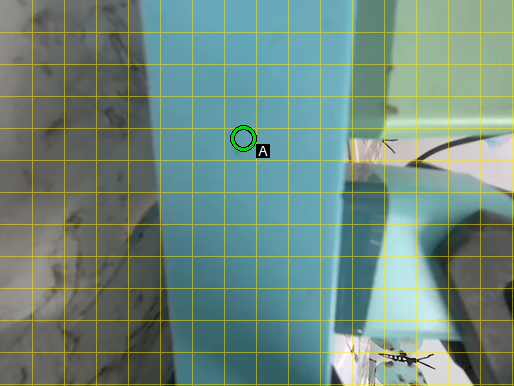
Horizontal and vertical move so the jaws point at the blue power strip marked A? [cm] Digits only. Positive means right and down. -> (0.0, -7.1)
